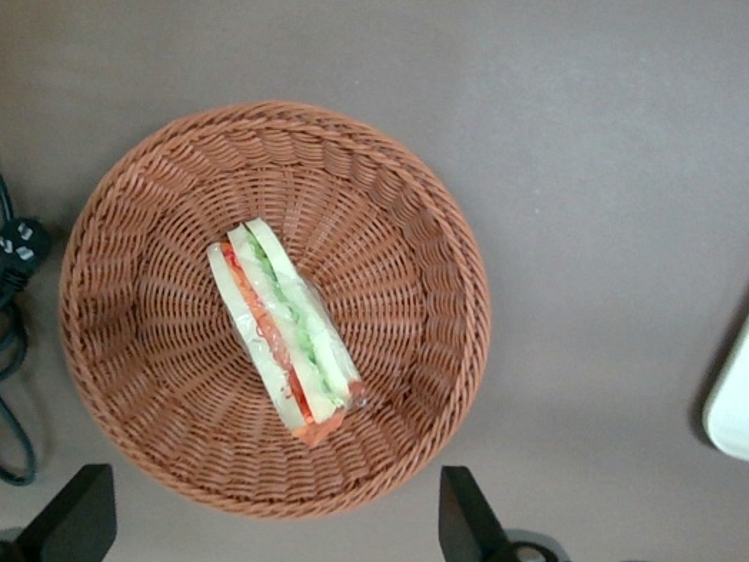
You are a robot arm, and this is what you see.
Input: Which way must the camera pan, right or left, for the cream tray @ (x=748, y=398) to leave the frame without ever passing the middle?
Output: left
Input: To move the round reddish-brown basket @ (x=146, y=230) farther from the middle of the picture, which way would it have to go, left or right?
Output: left
